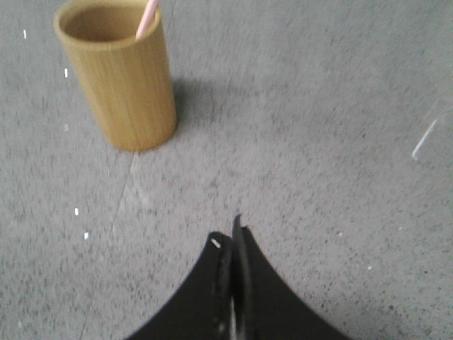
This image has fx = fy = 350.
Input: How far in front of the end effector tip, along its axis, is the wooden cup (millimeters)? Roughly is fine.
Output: The wooden cup: 181 mm.
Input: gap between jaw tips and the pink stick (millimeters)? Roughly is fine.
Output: The gap is 225 mm.
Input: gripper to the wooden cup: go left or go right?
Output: My answer: left.
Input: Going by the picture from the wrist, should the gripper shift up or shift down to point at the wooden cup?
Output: Move up in the image.
